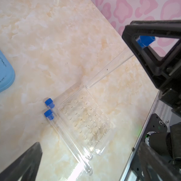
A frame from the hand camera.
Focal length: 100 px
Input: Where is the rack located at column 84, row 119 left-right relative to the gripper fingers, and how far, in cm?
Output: Left: 1.0cm.
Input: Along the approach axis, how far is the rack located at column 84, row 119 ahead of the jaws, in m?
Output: 0.140m.
